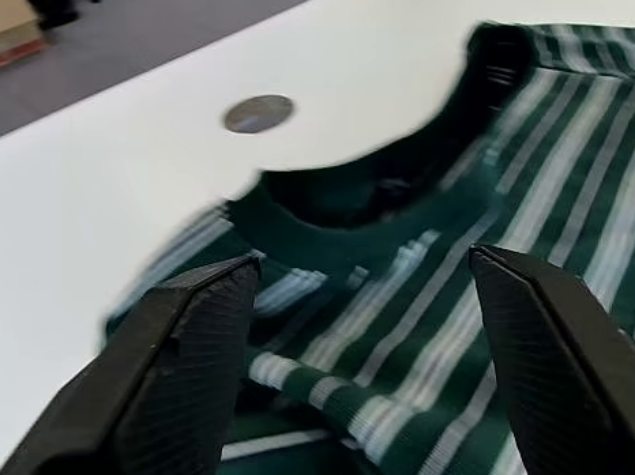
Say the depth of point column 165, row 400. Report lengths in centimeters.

Approximately 6.1 cm.

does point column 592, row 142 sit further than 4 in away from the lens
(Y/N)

Y

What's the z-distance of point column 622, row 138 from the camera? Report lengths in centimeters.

I'd say 25.0 cm.

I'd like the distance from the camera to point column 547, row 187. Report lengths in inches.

Close to 9.2 in.

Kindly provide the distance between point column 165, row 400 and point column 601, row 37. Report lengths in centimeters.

40.0 cm or so.

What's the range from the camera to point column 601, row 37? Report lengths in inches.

Point column 601, row 37 sits about 12.6 in away.

